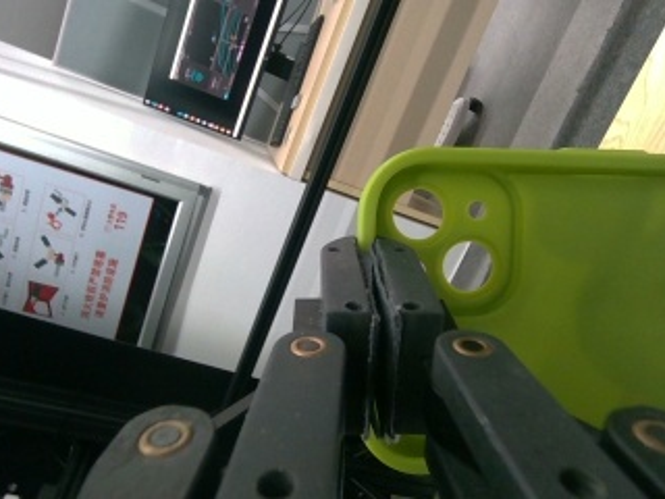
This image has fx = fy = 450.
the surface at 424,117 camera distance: 139.3 centimeters
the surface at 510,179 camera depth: 9.8 centimeters
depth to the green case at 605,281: 10.0 centimeters
